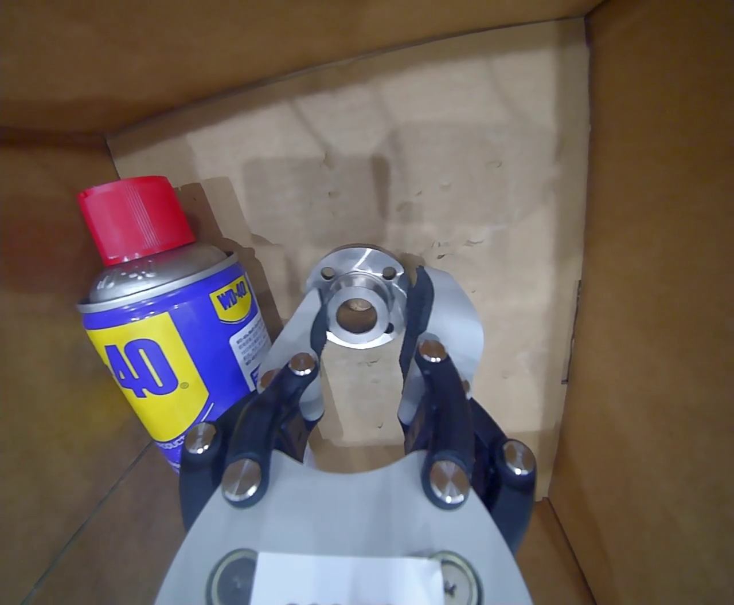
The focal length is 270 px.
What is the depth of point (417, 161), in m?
0.115
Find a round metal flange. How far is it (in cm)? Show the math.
Pixel: (363, 282)
Edges: (341, 248), (384, 344)
Size in pixels = sqrt((384 - 341)^2 + (344 - 248)^2) = 105 px
Real size ≈ 5.1 cm
Distance from the camera = focal length * real size / size in pixels = 270 * 5.1 / 105 = 13.1 cm
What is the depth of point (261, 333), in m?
0.126
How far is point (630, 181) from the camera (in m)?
0.088
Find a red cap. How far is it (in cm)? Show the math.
Pixel: (133, 217)
Edges: (125, 179), (147, 256)
Size in pixels = sqrt((147 - 125)^2 + (256 - 179)^2) = 80 px
Real size ≈ 2.7 cm
Distance from the camera = focal length * real size / size in pixels = 270 * 2.7 / 80 = 9.1 cm
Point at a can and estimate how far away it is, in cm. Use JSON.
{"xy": [174, 324], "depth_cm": 9.3}
